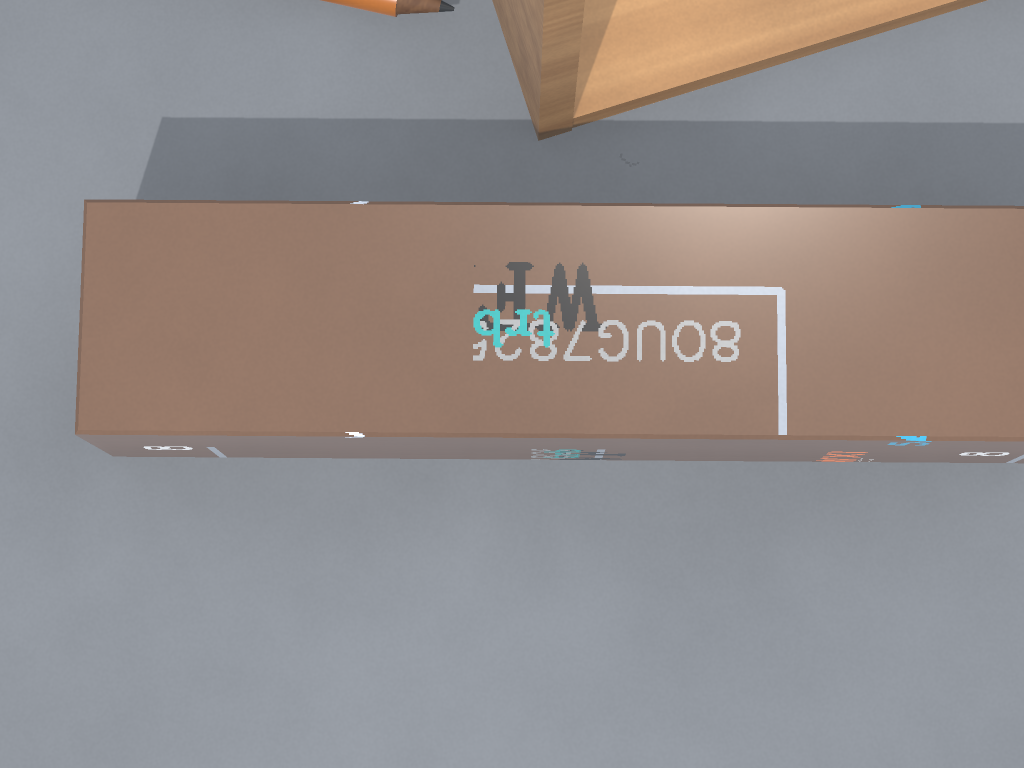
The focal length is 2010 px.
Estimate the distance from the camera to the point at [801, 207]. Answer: 396 mm
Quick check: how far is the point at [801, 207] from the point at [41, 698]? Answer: 187 mm
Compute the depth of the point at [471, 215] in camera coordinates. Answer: 395 mm
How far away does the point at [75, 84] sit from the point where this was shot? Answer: 440 mm
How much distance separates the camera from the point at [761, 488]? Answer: 427 mm
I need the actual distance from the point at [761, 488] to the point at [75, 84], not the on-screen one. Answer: 174 mm
